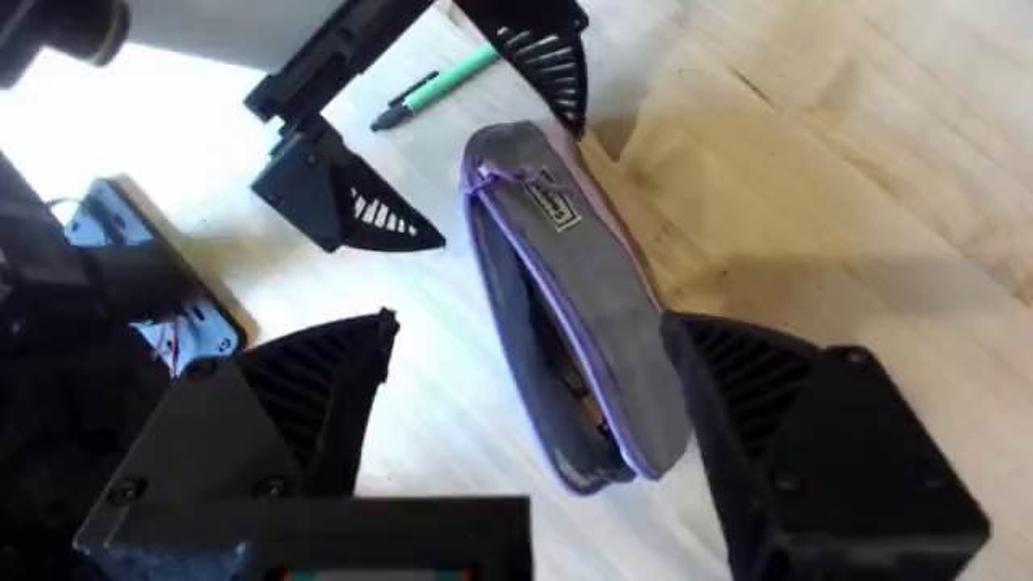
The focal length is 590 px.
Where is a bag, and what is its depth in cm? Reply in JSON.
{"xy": [565, 307], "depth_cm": 30.0}
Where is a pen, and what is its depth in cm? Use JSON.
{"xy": [436, 89], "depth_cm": 41.1}
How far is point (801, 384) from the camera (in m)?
0.139
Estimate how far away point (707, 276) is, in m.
0.365
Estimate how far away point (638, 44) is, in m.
0.376
